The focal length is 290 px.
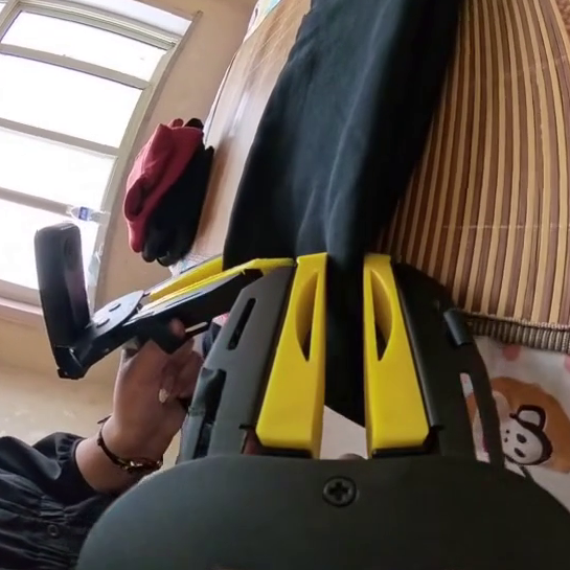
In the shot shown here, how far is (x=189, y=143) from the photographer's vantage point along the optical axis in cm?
70.0

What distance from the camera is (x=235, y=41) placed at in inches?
56.92

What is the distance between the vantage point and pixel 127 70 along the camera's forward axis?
146.4 cm

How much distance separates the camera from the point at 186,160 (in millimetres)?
709

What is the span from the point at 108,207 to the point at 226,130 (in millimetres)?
1091

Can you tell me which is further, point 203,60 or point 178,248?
point 203,60

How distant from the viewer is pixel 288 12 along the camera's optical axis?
54.9cm

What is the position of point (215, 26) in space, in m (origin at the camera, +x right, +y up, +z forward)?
(-0.506, 1.573, 1.378)

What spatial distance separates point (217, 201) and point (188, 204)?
0.520 ft

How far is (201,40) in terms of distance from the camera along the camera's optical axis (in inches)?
54.27

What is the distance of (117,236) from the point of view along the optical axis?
147.5 centimetres

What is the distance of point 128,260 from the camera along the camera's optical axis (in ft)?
4.965

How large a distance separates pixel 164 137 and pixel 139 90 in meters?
1.347

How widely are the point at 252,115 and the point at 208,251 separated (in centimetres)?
29.0

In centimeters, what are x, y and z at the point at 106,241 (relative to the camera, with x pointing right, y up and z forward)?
(-98.2, 22.0, 145.0)

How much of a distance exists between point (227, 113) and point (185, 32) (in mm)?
1222

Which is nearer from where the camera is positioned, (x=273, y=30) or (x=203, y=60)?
(x=273, y=30)

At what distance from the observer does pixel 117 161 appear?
1.462 metres

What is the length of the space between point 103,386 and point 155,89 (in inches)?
66.23

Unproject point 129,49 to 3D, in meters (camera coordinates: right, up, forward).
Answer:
(-1.123, 1.512, 1.438)

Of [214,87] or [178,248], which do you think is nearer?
[178,248]
